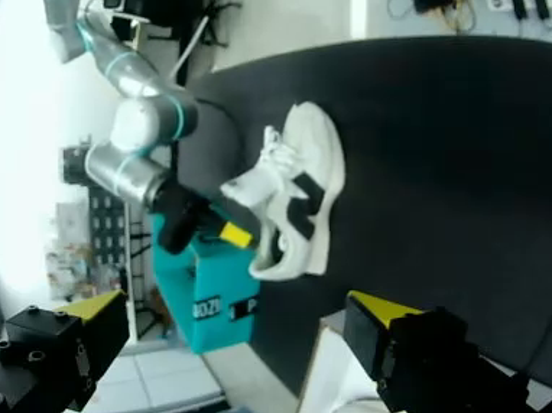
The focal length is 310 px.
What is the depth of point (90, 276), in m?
3.284
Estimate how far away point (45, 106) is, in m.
2.642
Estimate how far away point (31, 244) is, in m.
2.867
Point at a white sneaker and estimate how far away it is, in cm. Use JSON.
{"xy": [292, 187], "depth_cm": 43.5}
